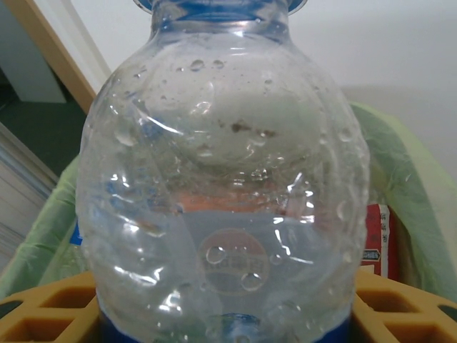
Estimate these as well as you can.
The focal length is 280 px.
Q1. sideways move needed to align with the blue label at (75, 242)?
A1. left by 118mm

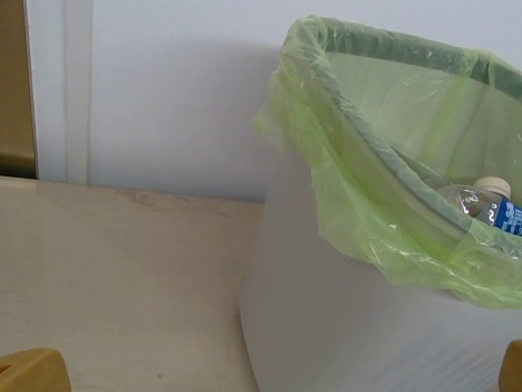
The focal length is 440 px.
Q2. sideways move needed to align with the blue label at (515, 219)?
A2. right by 164mm

